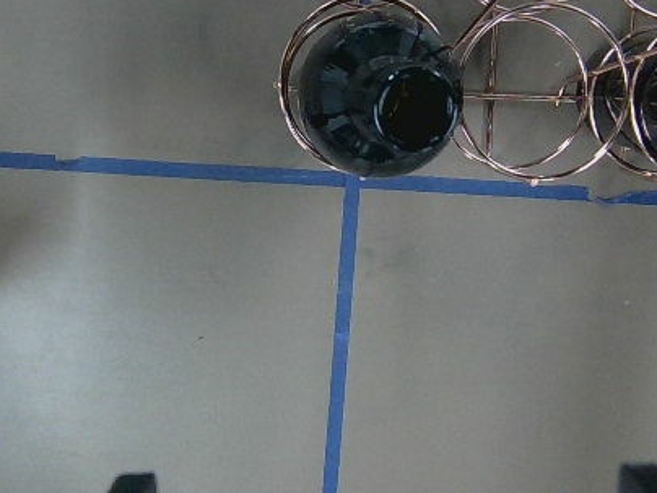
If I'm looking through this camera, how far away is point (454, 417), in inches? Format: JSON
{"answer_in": 20}
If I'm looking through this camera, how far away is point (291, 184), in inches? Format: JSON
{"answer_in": 19}
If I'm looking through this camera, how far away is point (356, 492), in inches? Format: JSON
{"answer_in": 20}
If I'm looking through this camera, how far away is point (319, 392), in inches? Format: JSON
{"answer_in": 20}
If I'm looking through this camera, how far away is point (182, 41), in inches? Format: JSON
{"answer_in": 18}
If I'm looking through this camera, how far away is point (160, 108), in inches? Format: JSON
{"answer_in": 19}
